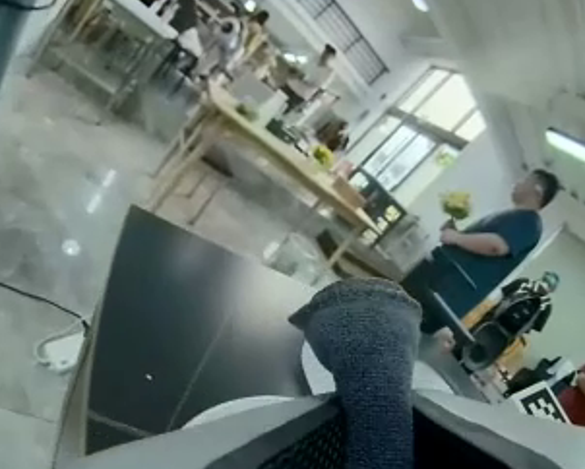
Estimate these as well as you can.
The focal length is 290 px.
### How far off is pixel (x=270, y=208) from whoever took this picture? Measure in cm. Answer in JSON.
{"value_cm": 328.5}

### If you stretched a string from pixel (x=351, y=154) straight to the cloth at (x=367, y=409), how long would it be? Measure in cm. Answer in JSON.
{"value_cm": 812.0}

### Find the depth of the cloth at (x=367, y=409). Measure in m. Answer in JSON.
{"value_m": 0.084}

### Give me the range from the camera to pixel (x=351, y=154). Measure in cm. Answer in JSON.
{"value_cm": 773.0}

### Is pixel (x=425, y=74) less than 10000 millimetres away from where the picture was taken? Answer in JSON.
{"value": true}

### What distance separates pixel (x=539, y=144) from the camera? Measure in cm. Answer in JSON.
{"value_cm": 309.4}

